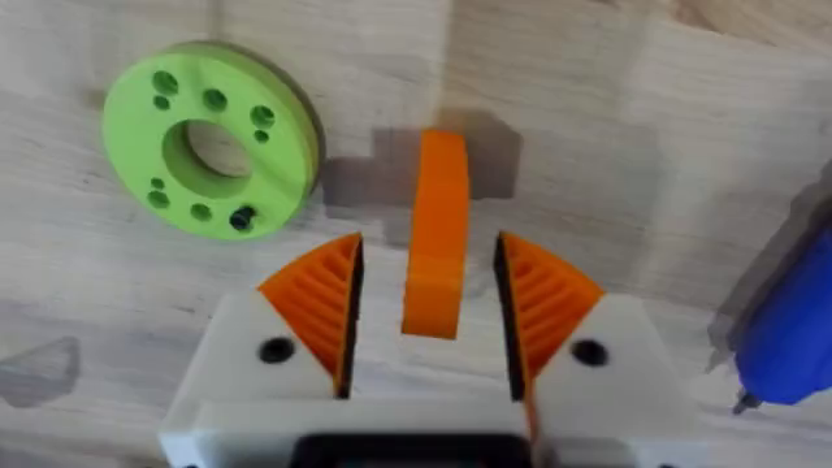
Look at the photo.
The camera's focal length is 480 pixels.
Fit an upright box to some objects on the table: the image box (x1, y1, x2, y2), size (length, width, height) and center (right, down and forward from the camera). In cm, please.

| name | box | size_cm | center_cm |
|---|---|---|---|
| orange rectangular block | [402, 130, 469, 339] | [4.3, 1.9, 8.6] | [0.8, -0.8, 18.9] |
| green ring with holes | [103, 43, 318, 239] | [8.6, 8.4, 2.5] | [-8.7, -3.9, 21.0] |

